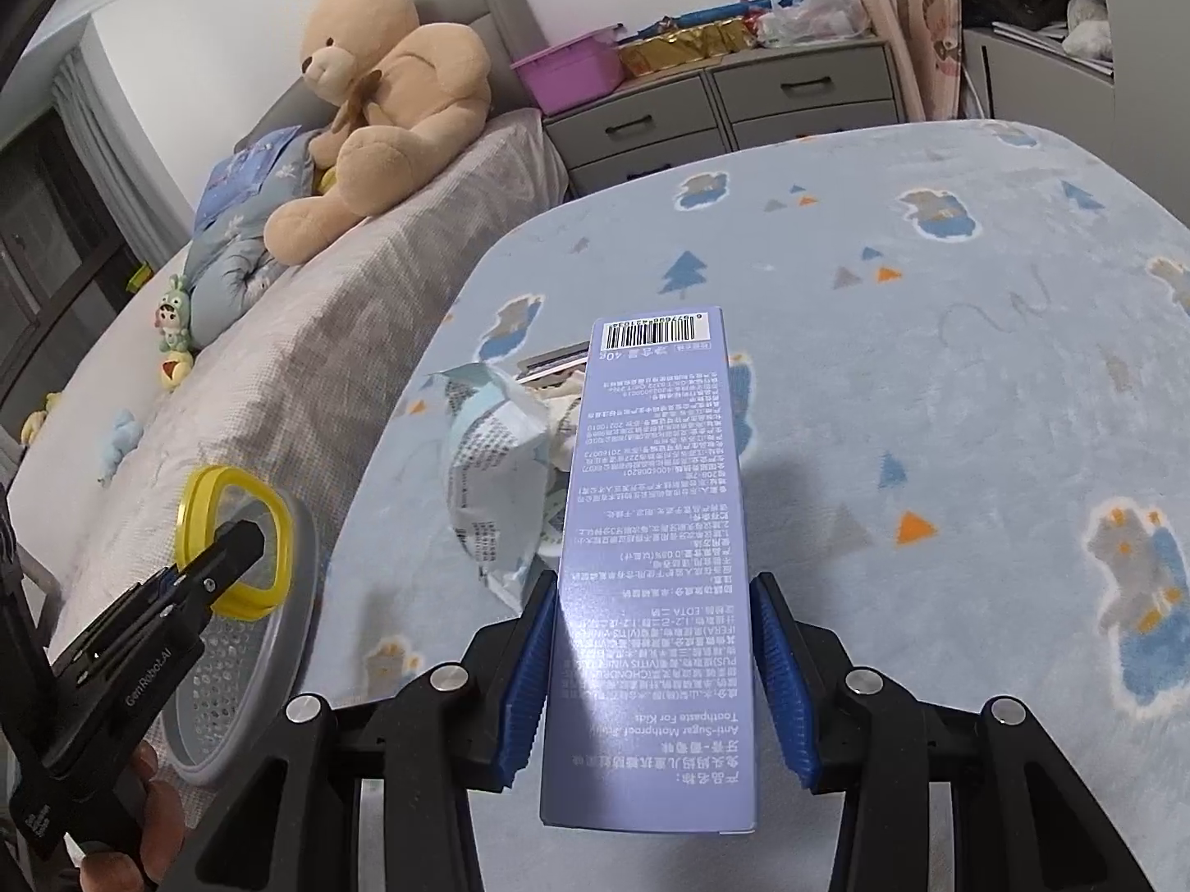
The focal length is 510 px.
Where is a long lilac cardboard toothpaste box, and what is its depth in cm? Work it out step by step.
Location: (657, 557)
Endpoints: (559, 570), (747, 570)
Size in pixels = 747 - 559 = 188 px
Real size ≈ 4.3 cm
Distance from the camera = focal length · real size / size in pixels = 510 · 4.3 / 188 = 11.7 cm
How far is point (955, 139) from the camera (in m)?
0.370
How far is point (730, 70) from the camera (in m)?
0.966
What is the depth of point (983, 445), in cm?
18.5
